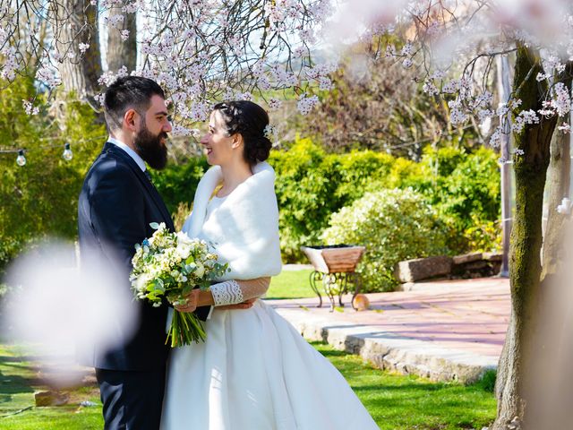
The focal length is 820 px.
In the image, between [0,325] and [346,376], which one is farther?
[0,325]

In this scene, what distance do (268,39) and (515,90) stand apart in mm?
1497

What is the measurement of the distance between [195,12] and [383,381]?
10.7 ft

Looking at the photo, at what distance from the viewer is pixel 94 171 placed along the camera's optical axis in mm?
3051

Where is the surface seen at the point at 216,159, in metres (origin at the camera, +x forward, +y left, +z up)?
(3.43, 0.29, 0.23)

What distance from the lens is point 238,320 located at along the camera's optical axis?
3293mm

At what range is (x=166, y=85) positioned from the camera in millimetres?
4363

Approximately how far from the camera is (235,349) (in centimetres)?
326

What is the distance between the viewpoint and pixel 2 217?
850 centimetres

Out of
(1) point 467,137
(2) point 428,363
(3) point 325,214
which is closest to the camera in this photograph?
(2) point 428,363

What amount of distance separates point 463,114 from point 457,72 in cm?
1659

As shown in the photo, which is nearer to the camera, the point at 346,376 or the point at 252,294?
the point at 252,294

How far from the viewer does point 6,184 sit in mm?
8430

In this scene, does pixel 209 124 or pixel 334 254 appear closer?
pixel 209 124

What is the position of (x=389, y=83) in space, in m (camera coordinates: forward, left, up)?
(21.64, -2.72, 3.45)

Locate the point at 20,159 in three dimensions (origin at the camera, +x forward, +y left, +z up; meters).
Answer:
(7.67, 2.48, 0.52)

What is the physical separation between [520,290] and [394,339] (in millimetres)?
3058

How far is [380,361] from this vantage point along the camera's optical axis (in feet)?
22.7

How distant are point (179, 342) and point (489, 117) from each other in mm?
1876

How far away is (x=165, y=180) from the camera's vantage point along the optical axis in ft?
55.7

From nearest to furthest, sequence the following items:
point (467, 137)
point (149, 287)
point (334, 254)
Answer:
point (149, 287)
point (334, 254)
point (467, 137)

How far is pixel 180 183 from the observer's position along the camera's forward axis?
17047mm

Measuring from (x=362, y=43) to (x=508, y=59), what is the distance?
6.69 m
